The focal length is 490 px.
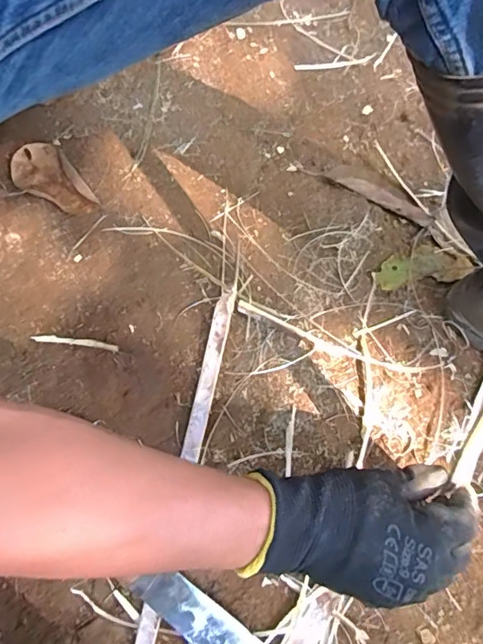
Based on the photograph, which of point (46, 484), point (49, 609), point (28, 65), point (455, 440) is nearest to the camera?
point (46, 484)

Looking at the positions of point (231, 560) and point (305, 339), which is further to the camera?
point (305, 339)

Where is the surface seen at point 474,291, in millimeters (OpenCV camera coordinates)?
(215, -28, 456)

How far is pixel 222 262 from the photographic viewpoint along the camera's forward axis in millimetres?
527

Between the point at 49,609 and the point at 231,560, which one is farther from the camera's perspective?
the point at 49,609

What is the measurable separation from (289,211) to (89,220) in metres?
0.219

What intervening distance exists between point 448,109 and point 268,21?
16.73 inches

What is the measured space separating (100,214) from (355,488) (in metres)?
0.385

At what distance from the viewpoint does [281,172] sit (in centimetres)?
56.3

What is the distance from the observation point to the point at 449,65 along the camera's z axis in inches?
10.48

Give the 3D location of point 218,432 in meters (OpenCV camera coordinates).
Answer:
(-0.021, 0.104, 0.467)

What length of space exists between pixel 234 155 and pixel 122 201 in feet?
0.455

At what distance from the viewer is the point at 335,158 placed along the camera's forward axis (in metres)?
0.571

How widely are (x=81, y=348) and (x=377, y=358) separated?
0.976 ft

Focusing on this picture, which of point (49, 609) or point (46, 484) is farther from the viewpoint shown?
point (49, 609)

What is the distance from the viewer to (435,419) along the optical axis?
484 millimetres

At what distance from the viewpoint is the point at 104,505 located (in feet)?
0.793

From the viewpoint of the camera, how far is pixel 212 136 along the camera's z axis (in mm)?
577

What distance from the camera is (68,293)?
513 mm

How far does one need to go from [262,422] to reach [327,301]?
14.5 cm

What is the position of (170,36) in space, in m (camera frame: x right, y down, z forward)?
(-0.045, -0.182, 0.315)

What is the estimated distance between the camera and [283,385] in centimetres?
48.6

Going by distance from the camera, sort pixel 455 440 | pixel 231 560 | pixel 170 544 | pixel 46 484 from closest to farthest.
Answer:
pixel 46 484
pixel 170 544
pixel 231 560
pixel 455 440
